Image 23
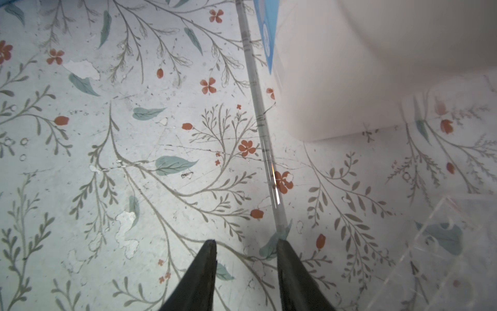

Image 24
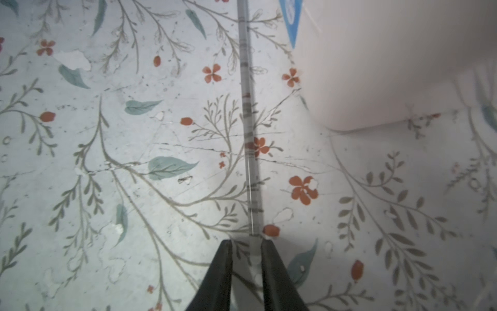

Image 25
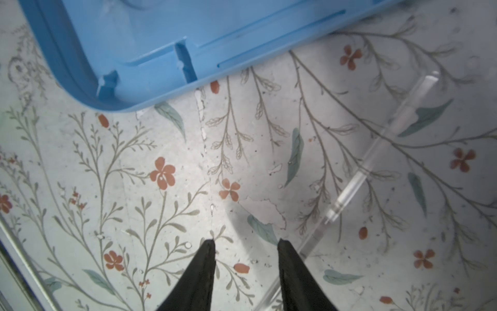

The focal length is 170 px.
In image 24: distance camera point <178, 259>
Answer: 10.0 cm
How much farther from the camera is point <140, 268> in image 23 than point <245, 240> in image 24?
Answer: 2.2 cm
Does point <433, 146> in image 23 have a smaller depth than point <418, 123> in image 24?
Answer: No
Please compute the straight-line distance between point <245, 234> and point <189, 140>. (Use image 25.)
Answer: 7.1 cm
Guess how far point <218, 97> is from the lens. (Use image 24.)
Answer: 11.7 cm
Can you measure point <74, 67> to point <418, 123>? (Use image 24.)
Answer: 23.9 cm
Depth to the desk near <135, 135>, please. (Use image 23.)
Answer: 13.7 cm
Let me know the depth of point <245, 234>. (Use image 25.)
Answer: 11.9 cm
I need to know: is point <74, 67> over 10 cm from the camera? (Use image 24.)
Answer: Yes
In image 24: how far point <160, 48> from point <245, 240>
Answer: 13.7 cm
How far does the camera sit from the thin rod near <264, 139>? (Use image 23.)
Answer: 13.7 cm
